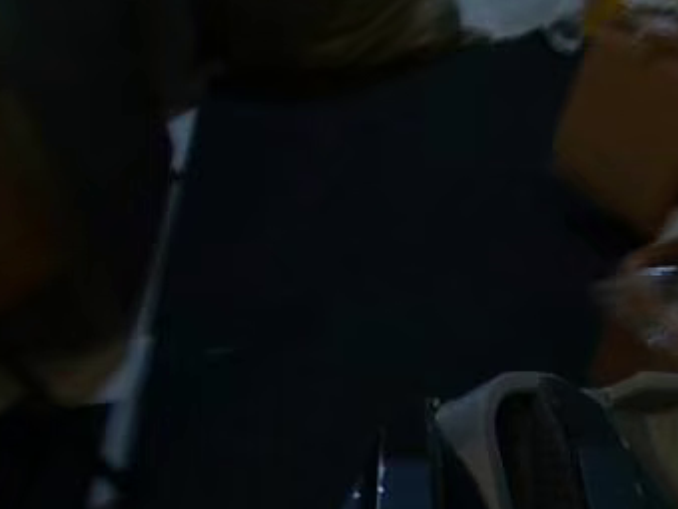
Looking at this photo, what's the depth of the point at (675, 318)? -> Close to 0.649 m.
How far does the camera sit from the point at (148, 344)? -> Maybe 1.229 m.
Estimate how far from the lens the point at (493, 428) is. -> It's about 0.095 m away.
